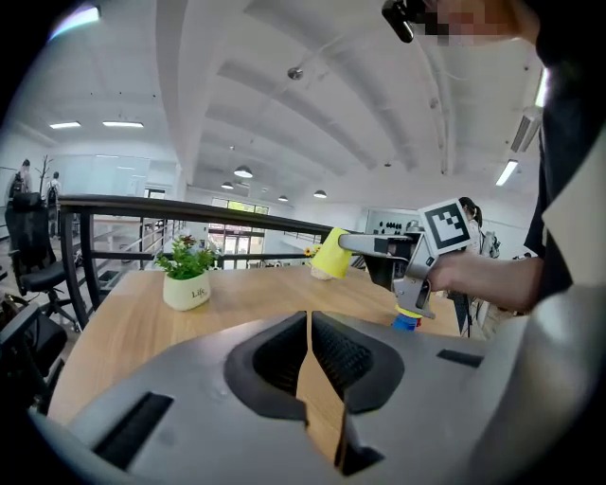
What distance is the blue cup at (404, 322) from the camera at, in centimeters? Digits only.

26.1

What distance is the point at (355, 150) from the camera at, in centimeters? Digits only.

401.7

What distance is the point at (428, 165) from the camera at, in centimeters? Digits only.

345.2

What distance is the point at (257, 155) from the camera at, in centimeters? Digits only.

464.3

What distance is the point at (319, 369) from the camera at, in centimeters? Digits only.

20.4

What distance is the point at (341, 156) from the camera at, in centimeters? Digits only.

458.4

